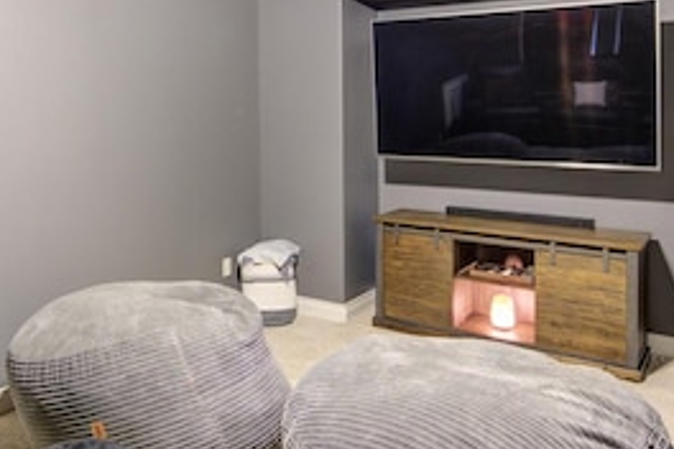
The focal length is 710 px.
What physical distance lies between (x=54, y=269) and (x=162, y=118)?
1055 millimetres

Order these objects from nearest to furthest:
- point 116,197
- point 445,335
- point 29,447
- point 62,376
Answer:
point 62,376
point 29,447
point 116,197
point 445,335

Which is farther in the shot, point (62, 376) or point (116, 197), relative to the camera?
point (116, 197)

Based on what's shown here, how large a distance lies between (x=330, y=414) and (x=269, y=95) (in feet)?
9.94

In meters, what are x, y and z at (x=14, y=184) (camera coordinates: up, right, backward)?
(0.17, -1.49, -3.07)

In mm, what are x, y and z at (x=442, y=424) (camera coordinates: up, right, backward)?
(-468, 232, -1919)

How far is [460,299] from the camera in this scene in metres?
4.43

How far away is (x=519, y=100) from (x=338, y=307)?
168 centimetres

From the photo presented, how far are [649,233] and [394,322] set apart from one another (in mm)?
1467

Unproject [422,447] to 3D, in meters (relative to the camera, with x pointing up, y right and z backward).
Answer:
(-0.51, 0.18, -1.88)

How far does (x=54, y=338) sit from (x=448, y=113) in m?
2.82

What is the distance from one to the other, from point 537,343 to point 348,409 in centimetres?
234

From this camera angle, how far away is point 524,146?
14.1 ft

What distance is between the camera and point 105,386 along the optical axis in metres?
2.28

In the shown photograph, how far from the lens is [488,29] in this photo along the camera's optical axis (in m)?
4.22

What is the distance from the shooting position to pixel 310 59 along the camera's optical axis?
457cm

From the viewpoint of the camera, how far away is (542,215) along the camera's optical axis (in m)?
4.55

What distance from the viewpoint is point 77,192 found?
341cm

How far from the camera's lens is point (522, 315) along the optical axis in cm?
440

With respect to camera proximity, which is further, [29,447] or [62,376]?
[29,447]

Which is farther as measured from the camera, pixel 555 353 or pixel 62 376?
pixel 555 353

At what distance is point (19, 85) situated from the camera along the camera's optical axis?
3021 millimetres

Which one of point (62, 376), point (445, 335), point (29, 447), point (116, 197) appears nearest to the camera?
point (62, 376)
